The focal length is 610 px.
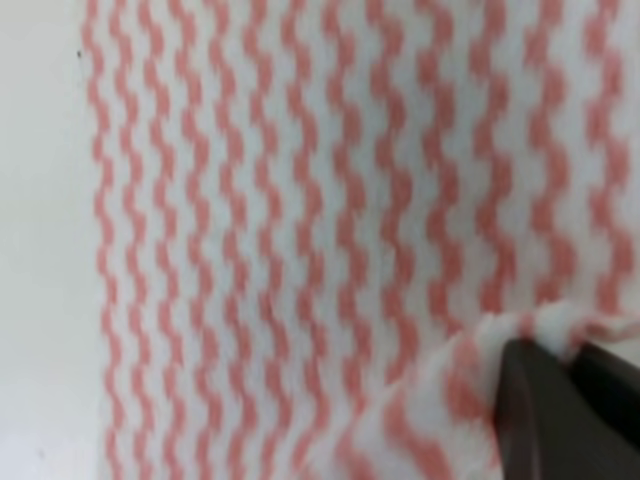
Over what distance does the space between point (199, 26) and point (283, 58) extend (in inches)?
1.43

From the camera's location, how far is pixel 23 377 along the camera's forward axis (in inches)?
9.58

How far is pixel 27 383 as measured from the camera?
24.2 cm

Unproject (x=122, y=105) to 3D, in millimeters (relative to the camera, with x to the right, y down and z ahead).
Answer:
(-66, -54, 216)

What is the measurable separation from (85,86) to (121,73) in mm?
18

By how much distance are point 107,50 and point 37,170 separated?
0.058 metres

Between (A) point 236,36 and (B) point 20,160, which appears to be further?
(B) point 20,160

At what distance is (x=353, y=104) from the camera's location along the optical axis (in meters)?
0.165

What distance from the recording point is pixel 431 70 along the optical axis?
0.160m

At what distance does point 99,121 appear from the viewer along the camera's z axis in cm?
22.2

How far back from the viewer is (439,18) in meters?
0.167

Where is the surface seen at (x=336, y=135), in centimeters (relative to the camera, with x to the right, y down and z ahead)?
(0.8, -3.4, 16.7)

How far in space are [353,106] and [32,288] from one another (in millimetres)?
152

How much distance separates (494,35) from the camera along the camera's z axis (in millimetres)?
160

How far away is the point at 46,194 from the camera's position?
238mm

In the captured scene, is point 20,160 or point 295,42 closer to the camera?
point 295,42

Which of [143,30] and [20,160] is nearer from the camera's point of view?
[143,30]

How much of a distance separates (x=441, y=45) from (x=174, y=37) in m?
0.093

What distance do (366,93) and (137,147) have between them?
0.296 ft

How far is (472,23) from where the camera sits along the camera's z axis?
0.164 metres

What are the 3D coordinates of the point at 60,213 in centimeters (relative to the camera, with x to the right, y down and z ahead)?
(-9.5, -1.7, 23.3)
